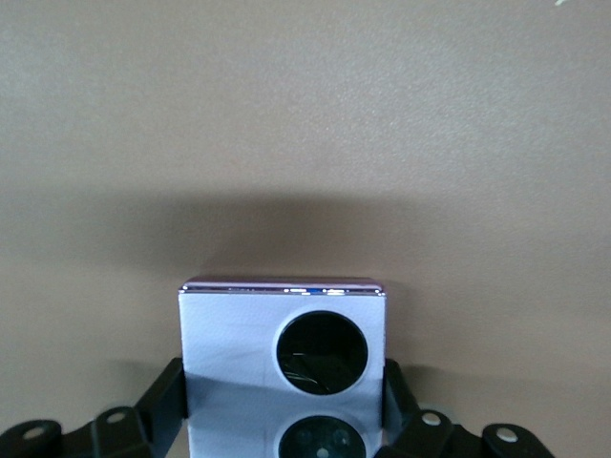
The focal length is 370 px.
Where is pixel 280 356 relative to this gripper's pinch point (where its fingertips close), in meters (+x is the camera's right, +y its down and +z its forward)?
(0.001, -0.020, -0.036)

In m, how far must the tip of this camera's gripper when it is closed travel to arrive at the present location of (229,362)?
0.042

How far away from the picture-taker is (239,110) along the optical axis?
131mm

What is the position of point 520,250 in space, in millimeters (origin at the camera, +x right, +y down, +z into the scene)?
(77, 6, 134)

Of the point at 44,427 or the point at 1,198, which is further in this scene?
the point at 1,198

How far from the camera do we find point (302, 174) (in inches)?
5.24

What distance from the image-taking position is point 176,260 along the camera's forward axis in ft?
0.462

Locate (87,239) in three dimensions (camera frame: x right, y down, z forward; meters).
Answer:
(-0.085, 0.003, 0.141)

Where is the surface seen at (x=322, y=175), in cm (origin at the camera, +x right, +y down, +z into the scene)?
(0.5, -2.1, 13.3)

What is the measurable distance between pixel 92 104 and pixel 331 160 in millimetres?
89

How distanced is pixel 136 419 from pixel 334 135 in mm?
111

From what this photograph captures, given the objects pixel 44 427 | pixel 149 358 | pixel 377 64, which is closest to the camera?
pixel 44 427

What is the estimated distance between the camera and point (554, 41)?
12.2 cm

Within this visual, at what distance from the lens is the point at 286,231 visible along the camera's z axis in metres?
0.137

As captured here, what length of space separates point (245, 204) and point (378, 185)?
0.049 metres

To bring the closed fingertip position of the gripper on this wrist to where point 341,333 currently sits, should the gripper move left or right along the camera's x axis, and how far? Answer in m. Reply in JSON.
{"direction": "right", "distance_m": 0.021}

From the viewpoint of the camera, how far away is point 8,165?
13.8 cm

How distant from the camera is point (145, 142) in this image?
0.440 ft

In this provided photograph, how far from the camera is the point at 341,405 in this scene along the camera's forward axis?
130 mm

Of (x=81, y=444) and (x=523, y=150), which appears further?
(x=523, y=150)

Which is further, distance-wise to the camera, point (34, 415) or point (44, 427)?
point (34, 415)

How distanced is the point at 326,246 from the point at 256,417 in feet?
0.219

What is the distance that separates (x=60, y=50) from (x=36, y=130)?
30 millimetres

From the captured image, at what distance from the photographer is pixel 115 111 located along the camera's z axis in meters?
0.133

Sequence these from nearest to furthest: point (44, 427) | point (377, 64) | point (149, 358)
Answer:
point (44, 427) → point (377, 64) → point (149, 358)

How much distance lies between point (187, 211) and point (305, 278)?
1.99 inches

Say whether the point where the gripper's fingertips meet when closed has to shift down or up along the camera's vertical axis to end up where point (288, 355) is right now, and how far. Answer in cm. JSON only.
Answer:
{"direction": "up", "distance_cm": 2.0}
